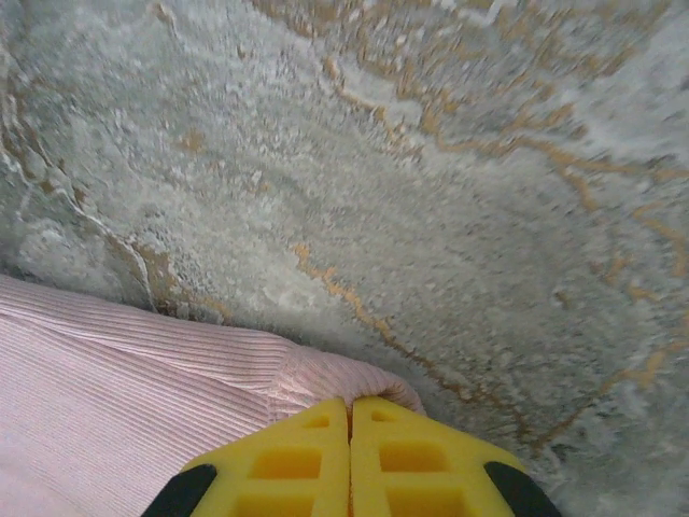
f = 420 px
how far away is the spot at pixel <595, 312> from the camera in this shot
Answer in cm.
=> 8.7 cm
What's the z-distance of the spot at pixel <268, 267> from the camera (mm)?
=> 114 mm
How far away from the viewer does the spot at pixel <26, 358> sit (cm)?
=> 13.8 cm
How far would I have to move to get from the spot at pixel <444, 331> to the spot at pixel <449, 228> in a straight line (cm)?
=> 2.4 cm
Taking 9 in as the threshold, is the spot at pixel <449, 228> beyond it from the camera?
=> no
